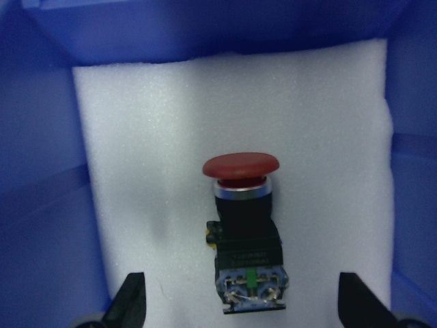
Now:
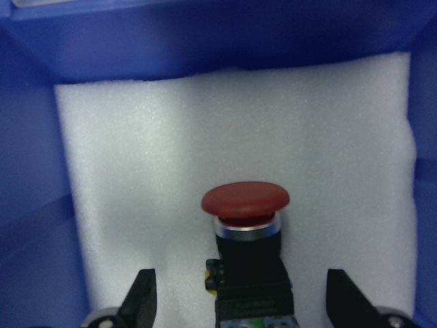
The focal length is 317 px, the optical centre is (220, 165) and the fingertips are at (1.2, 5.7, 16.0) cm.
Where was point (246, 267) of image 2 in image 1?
[241, 224]
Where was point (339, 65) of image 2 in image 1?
[323, 50]
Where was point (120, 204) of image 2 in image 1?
[131, 173]
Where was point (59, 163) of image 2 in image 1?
[76, 136]
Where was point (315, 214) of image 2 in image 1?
[303, 182]
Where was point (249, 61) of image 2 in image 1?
[245, 46]
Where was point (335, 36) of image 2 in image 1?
[320, 24]
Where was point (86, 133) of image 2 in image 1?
[100, 110]
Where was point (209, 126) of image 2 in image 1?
[210, 103]
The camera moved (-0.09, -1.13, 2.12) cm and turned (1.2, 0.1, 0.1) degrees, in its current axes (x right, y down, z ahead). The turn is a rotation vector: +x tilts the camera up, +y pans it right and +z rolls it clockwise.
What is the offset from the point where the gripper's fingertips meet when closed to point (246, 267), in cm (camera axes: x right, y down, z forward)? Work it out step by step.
Match in image 1: (241, 224)
Lens distortion: small
With the camera's turn undone = (241, 224) rotated by (-1.2, -0.1, -0.1) degrees = (241, 231)
Parallax in y = 231 - 267 = -36 px
Pixels from centre = 231 - 165 = 66 px
Depth = (focal length * move down - pixels from centre * move ahead) / parallax = (317 * (-1.13) - 66 * 2.12) / (-36) = (-358.21 - 139.92) / (-36) = -498.13 / (-36) = 13.8 cm
Right of the camera = (x - centre x) * depth / focal length = (246 - 220) * 13.8 / 317 = 1.1 cm
Down from the camera = (y - centre y) * depth / focal length = (267 - 165) * 13.8 / 317 = 4.4 cm
Offset = (right, down, depth) - fingertips = (1.1, 4.4, 13.8) - (1.2, 5.7, 16.0) = (-0.1, -1.3, -2.2) cm
Would closing now pinch that exact spot? maybe
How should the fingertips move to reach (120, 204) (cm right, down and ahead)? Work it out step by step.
Match in image 1: (131, 173)
Lens distortion: small
With the camera's turn undone = (131, 173) rotated by (-1.2, -0.1, -0.1) degrees = (130, 180)
Parallax in y = 180 - 204 = -24 px
Pixels from centre = 180 - 165 = 15 px
Depth = (focal length * move down - pixels from centre * move ahead) / parallax = (317 * (-1.13) - 15 * 2.12) / (-24) = (-358.21 - 31.8) / (-24) = -390.01 / (-24) = 16.3 cm
Right of the camera = (x - centre x) * depth / focal length = (120 - 220) * 16.3 / 317 = -5.1 cm
Down from the camera = (y - centre y) * depth / focal length = (204 - 165) * 16.3 / 317 = 2.0 cm
Offset = (right, down, depth) - fingertips = (-5.1, 2.0, 16.3) - (1.2, 5.7, 16.0) = (-6.3, -3.7, 0.3) cm
Would closing now pinch that exact spot? no
